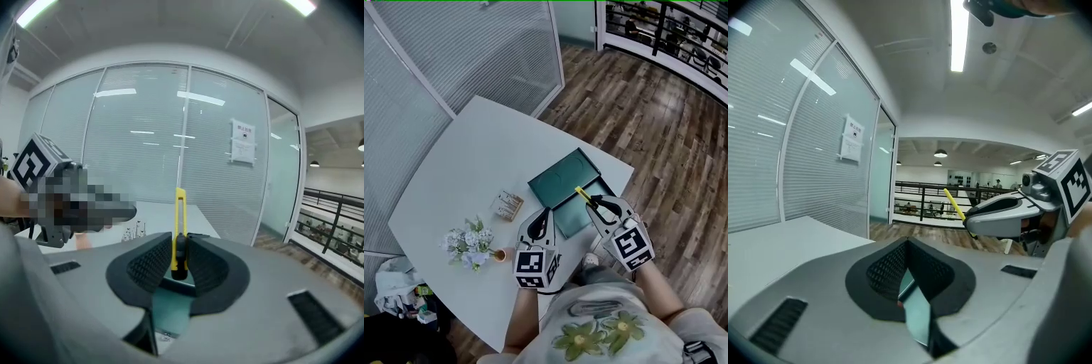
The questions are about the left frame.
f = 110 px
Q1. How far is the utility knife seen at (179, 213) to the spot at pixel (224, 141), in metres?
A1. 1.160 metres

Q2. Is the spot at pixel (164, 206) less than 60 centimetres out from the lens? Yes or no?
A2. no

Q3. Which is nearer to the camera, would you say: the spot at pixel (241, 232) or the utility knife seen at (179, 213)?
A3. the utility knife seen at (179, 213)

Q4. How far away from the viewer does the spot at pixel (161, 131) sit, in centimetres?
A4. 98.9 centimetres

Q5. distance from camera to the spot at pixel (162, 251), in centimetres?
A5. 8.8 centimetres

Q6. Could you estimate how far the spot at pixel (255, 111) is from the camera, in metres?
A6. 1.079 metres

